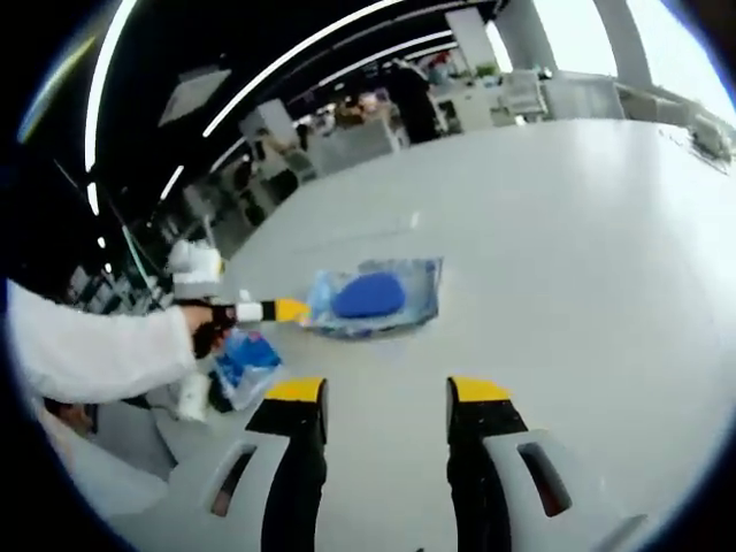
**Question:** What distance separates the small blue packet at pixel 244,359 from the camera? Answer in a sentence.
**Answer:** Its depth is about 32.5 cm.

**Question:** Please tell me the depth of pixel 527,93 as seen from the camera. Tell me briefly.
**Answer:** 189.1 cm, roughly.

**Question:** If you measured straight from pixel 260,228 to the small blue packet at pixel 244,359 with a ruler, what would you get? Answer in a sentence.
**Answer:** It comes to 75.1 cm.

